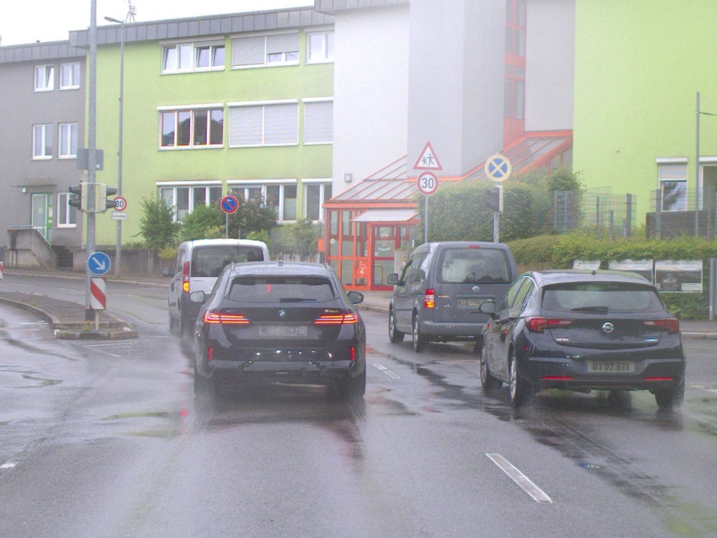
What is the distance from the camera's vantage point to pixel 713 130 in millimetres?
55978

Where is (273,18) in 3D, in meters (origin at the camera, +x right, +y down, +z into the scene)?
(-3.45, -10.12, 72.80)

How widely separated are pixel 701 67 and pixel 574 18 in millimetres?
7142

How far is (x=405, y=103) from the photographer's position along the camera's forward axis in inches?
2616

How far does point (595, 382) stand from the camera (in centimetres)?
1749

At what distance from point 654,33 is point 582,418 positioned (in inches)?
1620

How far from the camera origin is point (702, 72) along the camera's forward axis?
56161 millimetres

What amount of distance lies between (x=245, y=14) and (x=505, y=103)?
1746cm

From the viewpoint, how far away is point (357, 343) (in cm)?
1871

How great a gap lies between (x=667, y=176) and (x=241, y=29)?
77.7ft

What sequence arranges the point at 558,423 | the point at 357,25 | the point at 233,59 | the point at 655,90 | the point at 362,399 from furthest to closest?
the point at 233,59
the point at 357,25
the point at 655,90
the point at 362,399
the point at 558,423

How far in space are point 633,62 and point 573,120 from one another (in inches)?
191

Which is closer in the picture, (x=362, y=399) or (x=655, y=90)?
(x=362, y=399)

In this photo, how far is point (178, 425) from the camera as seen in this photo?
1844 centimetres

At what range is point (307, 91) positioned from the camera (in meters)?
72.7

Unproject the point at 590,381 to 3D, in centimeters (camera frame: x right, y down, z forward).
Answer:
(230, 111, 1771)

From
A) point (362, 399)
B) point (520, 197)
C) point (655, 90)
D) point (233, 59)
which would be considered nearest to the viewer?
point (362, 399)

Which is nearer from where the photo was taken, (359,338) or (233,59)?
(359,338)

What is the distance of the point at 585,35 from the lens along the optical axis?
61.8 metres

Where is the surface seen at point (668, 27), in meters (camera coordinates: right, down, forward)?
(9.85, -7.61, 56.98)

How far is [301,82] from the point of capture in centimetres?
7293

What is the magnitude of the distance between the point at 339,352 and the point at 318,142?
5404cm

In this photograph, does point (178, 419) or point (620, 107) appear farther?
point (620, 107)
